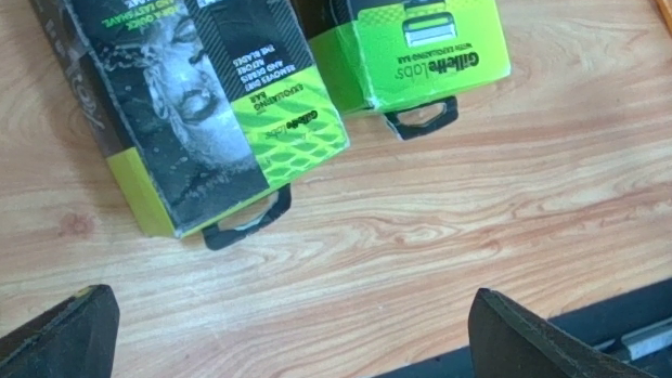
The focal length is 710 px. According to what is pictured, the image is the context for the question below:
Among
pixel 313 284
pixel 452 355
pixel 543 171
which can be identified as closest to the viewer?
pixel 313 284

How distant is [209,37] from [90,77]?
55 millimetres

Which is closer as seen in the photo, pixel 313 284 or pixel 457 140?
pixel 313 284

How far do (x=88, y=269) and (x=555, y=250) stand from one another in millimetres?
311

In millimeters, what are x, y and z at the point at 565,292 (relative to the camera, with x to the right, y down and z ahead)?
(156, 72, 490)

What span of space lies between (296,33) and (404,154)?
0.122 metres

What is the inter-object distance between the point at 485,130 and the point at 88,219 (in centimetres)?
25.5

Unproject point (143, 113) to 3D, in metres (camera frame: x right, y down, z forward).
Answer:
(-0.082, -0.032, 0.295)

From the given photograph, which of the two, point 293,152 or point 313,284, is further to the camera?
point 313,284

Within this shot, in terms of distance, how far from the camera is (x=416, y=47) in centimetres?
37.2

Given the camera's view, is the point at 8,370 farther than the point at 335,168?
No

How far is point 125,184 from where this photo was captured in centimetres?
32.1

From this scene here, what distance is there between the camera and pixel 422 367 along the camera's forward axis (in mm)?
434

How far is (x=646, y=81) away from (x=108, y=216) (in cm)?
41.3

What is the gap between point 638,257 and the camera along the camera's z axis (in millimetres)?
530

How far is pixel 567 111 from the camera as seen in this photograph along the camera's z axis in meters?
0.500

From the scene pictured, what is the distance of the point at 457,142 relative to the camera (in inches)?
17.64

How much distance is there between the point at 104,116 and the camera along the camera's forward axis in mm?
299

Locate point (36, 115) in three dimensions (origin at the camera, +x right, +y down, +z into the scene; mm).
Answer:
(-140, -34, 321)

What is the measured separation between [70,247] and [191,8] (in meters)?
0.125

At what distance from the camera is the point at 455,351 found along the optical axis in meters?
0.447

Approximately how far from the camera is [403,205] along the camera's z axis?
42.5 centimetres

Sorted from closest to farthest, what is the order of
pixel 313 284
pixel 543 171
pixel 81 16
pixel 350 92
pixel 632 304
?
1. pixel 81 16
2. pixel 350 92
3. pixel 313 284
4. pixel 543 171
5. pixel 632 304
